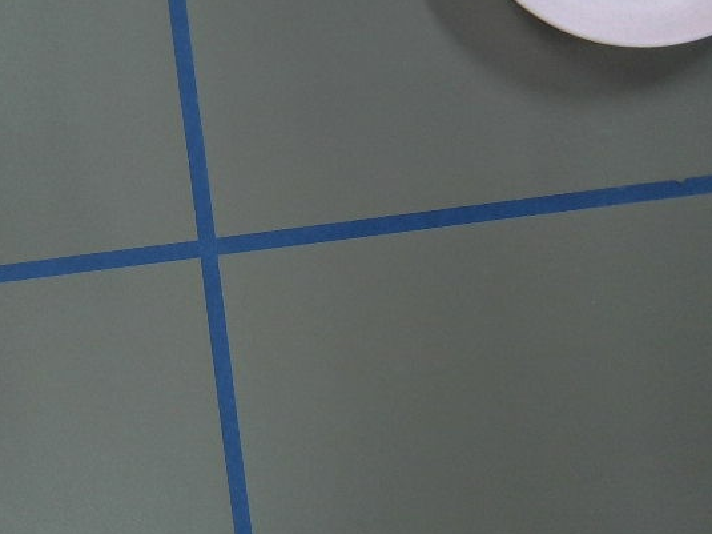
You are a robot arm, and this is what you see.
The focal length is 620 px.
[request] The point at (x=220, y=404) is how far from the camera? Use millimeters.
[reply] I'd say 356mm.
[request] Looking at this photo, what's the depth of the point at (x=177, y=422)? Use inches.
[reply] The camera is 14in from the point at (x=177, y=422).
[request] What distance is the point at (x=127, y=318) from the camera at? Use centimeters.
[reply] It's roughly 35cm from the lens.
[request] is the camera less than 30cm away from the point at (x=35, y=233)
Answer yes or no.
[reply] No
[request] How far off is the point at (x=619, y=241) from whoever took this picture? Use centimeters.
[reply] Its depth is about 35cm.
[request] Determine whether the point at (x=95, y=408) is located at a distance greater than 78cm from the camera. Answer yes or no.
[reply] No
